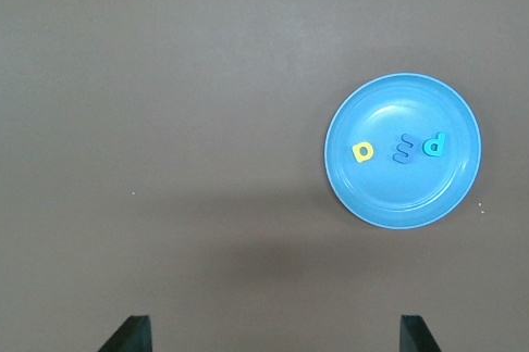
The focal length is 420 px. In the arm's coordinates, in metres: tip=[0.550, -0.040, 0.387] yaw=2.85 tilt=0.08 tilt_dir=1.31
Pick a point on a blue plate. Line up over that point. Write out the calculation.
Blue plate: pixel (403, 145)
Spot straight below the gripper: (295, 161)
Error right in the image ≈ 0.139 m
Error up in the image ≈ 0.021 m
Image right, in the arm's axes = (cos(yaw), sin(yaw)) = (cos(2.85), sin(2.85)) = (-0.958, 0.287)
Image up, in the arm's axes = (-sin(yaw), cos(yaw)) = (-0.287, -0.958)
Move = error right × image right + error up × image up = 0.139 × (-0.958, 0.287) + 0.021 × (-0.287, -0.958) = (-0.139, 0.020) m
New position = tip + move = (0.550, -0.040) + (-0.139, 0.020) = (0.411, -0.020) m
Distance to move = √((-0.139)² + 0.020²) = 0.140 m
Lined up before the move (within 0.02 m)? 0.140 ≥ 0.02, so no
